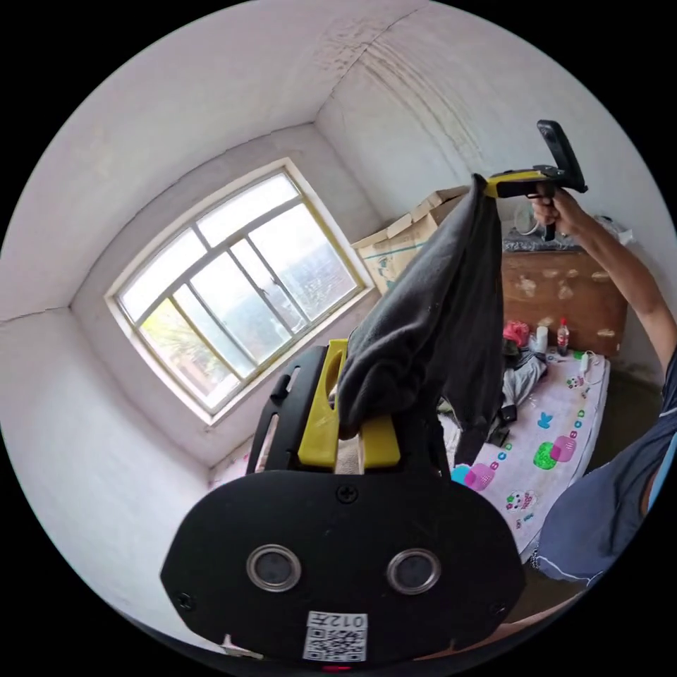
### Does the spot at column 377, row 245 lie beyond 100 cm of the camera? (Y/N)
Y

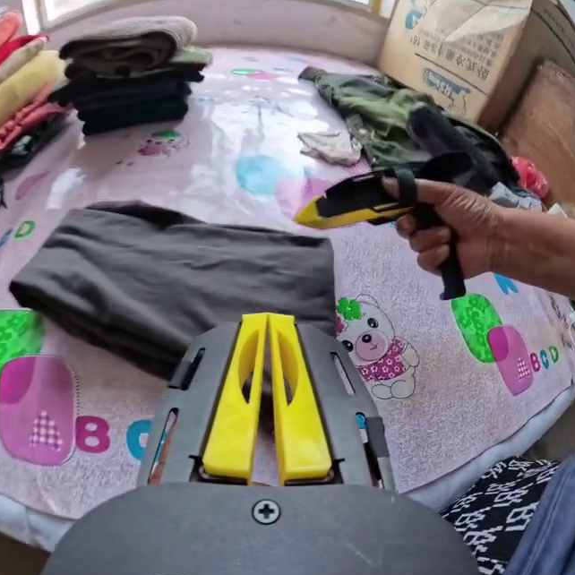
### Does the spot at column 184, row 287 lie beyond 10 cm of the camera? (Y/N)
Y

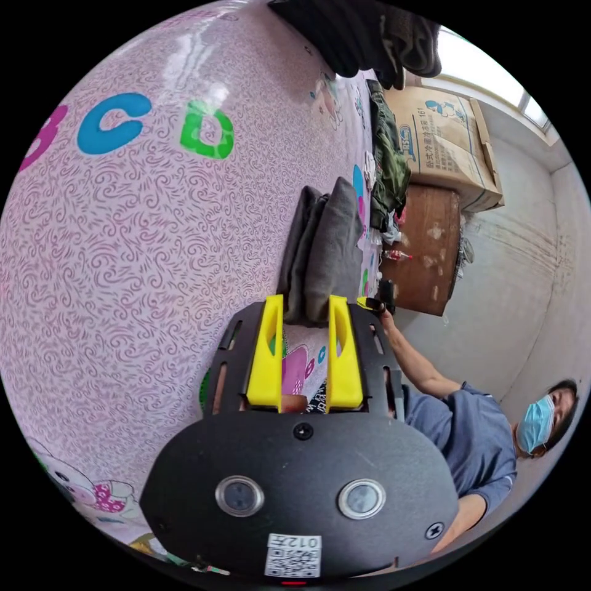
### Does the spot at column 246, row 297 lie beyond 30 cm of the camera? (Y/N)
N

